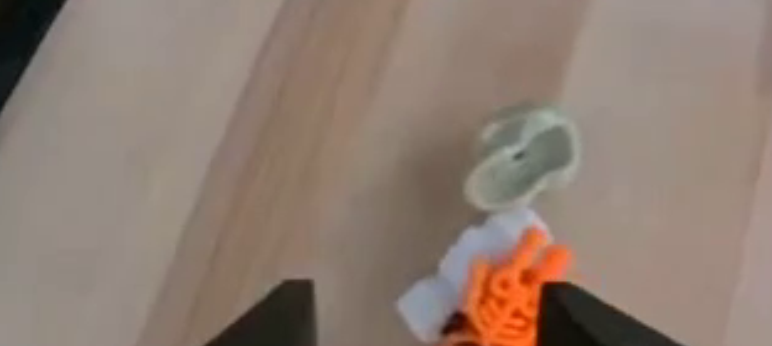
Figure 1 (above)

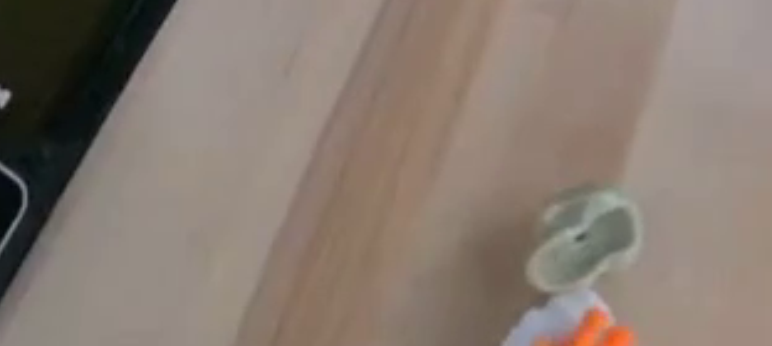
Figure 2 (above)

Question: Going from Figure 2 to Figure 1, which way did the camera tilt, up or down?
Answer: Down

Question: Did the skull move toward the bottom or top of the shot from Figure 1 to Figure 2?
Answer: Bottom

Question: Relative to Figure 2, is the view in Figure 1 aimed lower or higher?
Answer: Lower

